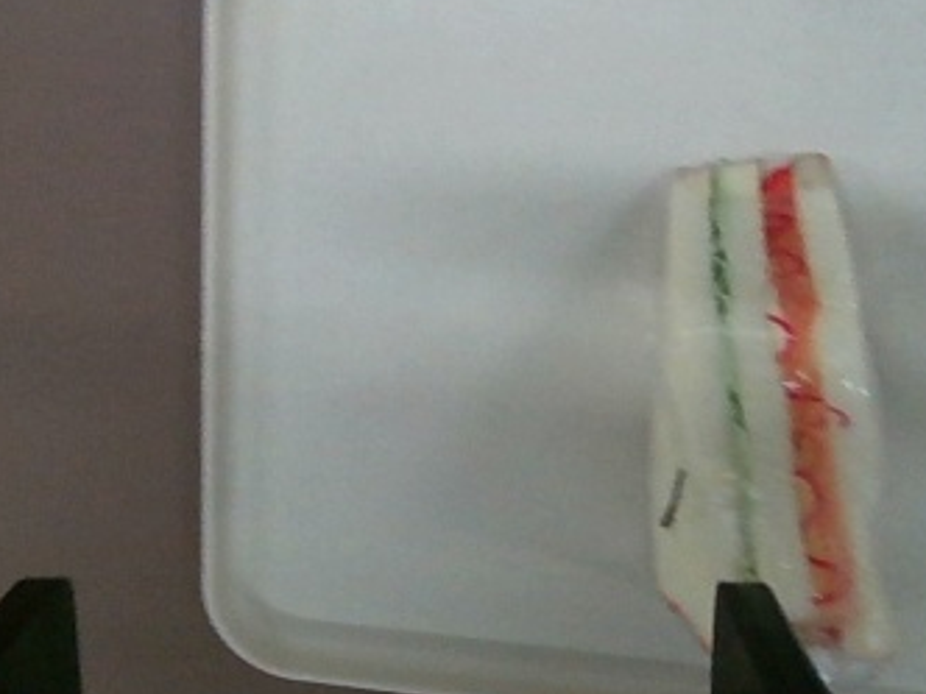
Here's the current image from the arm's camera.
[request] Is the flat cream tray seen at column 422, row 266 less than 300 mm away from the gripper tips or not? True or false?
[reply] True
